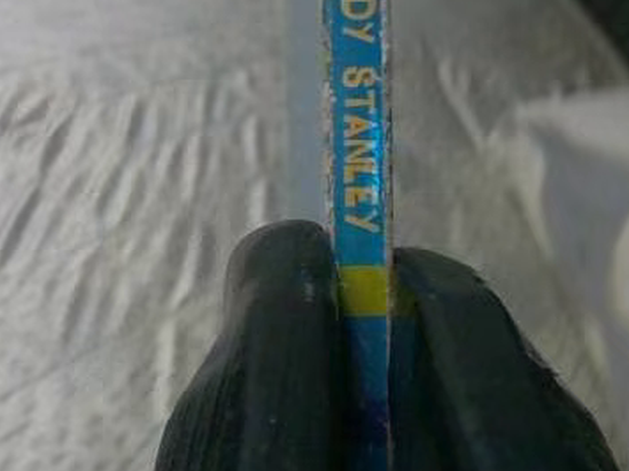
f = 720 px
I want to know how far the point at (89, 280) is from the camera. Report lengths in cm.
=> around 58.9 cm
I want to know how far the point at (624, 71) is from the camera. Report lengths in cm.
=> around 112.2 cm
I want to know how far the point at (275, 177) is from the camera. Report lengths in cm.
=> around 74.6 cm
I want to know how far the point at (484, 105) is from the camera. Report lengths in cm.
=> around 96.0 cm
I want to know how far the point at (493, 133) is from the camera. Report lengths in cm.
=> around 87.3 cm
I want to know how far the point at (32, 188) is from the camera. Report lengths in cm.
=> around 65.9 cm
